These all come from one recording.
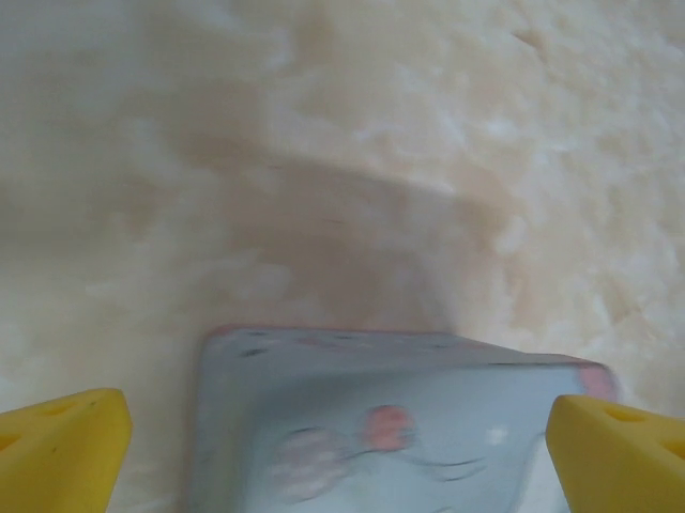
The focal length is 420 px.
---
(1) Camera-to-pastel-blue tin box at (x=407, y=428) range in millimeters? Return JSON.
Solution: {"value_mm": 99}
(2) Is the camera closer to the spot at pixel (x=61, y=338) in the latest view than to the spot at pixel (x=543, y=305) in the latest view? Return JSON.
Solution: {"value": true}
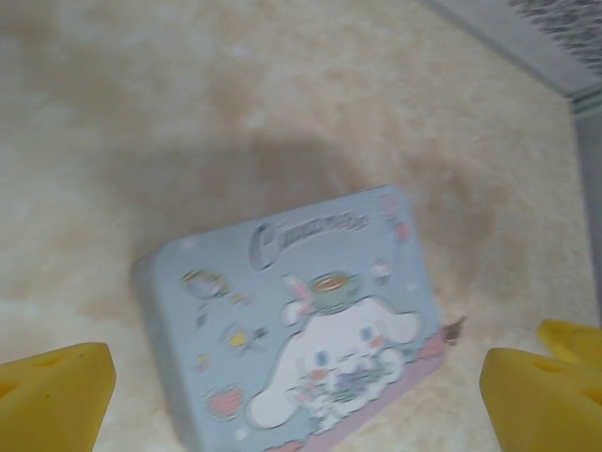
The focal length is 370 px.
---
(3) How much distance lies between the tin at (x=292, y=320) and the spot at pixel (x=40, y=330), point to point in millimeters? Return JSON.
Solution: {"value_mm": 136}
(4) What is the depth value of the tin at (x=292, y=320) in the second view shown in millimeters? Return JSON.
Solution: {"value_mm": 194}
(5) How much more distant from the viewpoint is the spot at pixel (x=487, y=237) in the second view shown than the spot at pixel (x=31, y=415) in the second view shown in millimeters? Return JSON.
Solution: {"value_mm": 370}
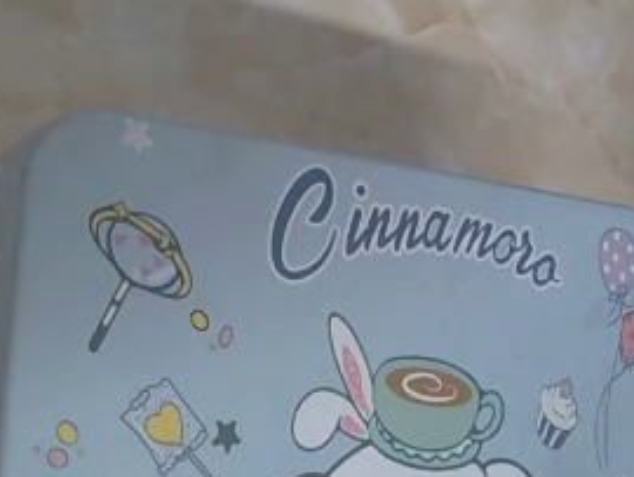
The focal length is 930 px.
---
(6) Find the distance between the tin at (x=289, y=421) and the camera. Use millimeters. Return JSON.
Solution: {"value_mm": 178}
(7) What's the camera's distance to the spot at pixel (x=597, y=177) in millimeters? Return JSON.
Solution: {"value_mm": 356}
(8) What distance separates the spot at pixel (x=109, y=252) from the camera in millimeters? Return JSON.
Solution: {"value_mm": 158}
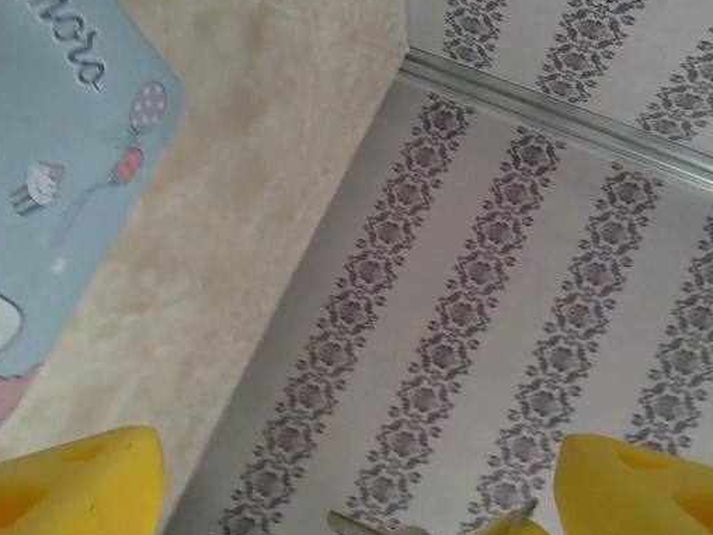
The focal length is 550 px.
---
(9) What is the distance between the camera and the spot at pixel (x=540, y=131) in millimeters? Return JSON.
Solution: {"value_mm": 757}
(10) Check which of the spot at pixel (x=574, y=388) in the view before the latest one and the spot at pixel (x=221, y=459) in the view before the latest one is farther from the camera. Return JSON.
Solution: {"value": "spot at pixel (x=574, y=388) in the view before the latest one"}
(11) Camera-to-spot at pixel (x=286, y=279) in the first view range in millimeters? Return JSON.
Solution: {"value_mm": 165}
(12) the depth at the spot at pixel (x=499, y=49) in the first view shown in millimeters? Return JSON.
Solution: {"value_mm": 214}
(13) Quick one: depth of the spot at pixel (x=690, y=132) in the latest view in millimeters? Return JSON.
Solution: {"value_mm": 673}
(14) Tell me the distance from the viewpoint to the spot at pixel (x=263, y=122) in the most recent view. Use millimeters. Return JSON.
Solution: {"value_mm": 420}
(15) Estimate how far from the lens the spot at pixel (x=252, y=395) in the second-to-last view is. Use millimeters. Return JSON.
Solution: {"value_mm": 174}
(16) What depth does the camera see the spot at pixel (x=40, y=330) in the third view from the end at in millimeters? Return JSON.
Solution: {"value_mm": 198}
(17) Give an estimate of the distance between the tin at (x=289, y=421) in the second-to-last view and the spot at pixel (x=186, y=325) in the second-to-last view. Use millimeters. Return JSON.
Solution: {"value_mm": 29}
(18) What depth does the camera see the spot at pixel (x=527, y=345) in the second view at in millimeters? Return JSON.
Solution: {"value_mm": 445}
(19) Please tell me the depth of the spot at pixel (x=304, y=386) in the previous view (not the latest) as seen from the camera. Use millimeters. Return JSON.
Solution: {"value_mm": 180}
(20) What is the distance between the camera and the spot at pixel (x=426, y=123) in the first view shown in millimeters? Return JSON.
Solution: {"value_mm": 194}
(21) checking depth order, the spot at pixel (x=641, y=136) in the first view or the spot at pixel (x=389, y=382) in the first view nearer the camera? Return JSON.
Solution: {"value": "spot at pixel (x=389, y=382) in the first view"}
